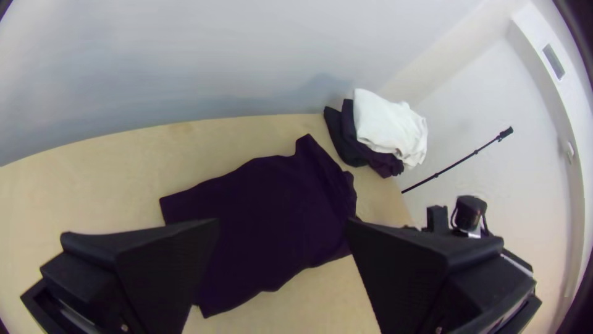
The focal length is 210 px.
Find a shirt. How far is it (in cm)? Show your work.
Location: (271, 216)
Opposite edges: (241, 165), (290, 278)
Span in the image = √((290 − 241)² + (278 − 165)²) = 123 px
Actual span ≈ 18.9 cm
Distance from the camera = focal length × actual span ÷ span in the image = 210 × 18.9 ÷ 123 = 32.3 cm
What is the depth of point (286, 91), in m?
0.628
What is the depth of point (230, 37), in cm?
35.4
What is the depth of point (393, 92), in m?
1.025
